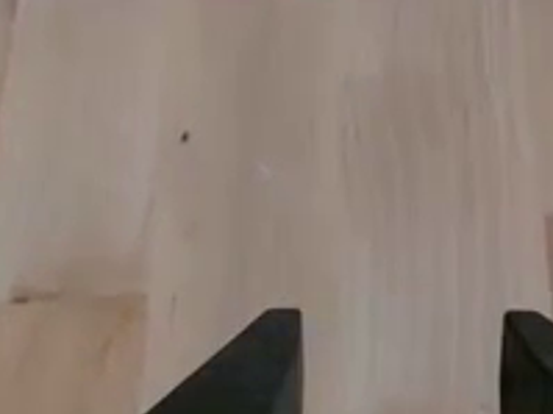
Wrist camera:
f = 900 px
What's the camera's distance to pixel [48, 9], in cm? 24.2 cm
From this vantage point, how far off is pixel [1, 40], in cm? 24.1 cm
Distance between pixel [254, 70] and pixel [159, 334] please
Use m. 0.067 m
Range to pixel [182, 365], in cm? 19.5 cm
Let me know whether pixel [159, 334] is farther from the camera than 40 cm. no
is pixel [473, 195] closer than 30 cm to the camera yes
